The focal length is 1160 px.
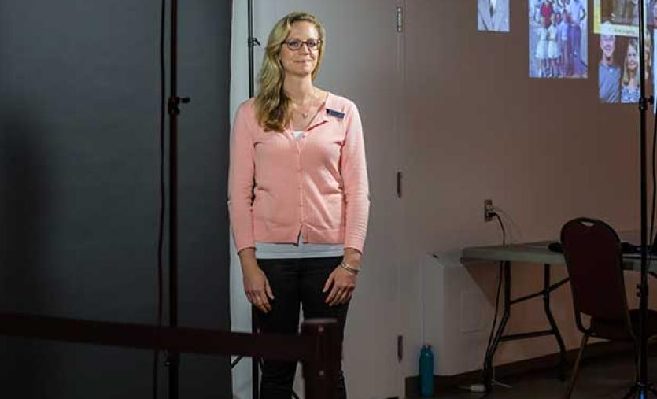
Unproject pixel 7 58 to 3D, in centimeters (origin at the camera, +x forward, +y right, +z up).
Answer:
(429, -120, 52)

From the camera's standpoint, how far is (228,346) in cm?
229

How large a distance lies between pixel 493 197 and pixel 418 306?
82 cm

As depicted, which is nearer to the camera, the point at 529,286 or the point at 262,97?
the point at 262,97

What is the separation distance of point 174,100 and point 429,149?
2954mm

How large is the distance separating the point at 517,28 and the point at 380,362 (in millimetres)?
2055

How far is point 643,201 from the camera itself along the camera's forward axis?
430cm

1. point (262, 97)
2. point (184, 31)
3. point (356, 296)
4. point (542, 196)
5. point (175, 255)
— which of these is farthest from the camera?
point (542, 196)

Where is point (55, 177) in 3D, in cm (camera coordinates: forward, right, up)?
(442, -105, 8)

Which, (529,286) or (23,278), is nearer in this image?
(23,278)

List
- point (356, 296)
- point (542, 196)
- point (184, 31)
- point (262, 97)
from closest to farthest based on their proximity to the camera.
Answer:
point (262, 97), point (184, 31), point (356, 296), point (542, 196)

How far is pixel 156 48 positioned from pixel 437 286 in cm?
207

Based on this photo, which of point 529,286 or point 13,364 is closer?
point 13,364

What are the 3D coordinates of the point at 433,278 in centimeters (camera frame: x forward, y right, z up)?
(593, 54, -40)

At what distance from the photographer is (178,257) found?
469 cm

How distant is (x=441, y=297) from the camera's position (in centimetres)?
592

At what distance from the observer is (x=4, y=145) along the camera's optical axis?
14.1ft

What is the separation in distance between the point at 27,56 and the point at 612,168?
3989 millimetres

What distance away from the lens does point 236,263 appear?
201 inches

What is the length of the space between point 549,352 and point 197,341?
4562mm

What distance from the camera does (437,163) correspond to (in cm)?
601

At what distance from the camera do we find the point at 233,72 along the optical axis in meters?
5.07

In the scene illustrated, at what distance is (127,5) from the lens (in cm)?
457
